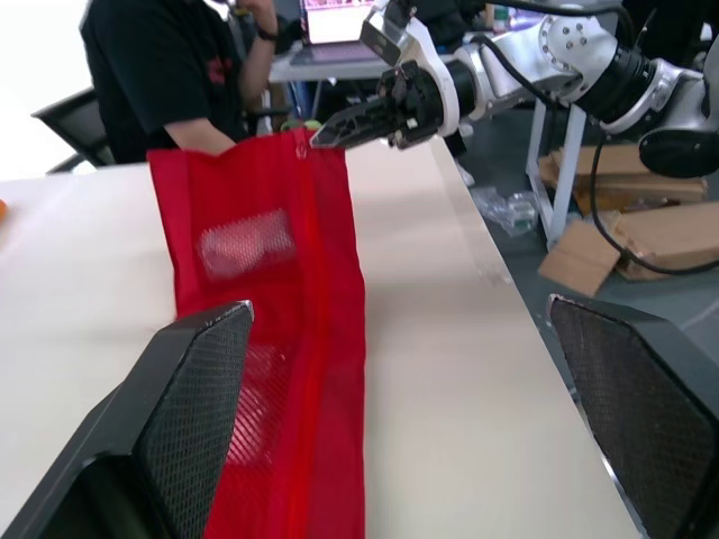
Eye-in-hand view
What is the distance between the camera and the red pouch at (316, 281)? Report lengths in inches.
Somewhere near 14.4 inches.

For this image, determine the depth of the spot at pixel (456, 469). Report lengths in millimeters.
It's roughly 276 millimeters from the lens.

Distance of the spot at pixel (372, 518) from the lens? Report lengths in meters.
0.256 meters or so.

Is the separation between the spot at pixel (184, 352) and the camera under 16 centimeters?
yes

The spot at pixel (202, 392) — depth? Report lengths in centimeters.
It's roughly 7.3 centimeters from the lens.

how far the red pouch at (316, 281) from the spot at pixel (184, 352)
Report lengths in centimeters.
I'd say 29.6 centimeters.

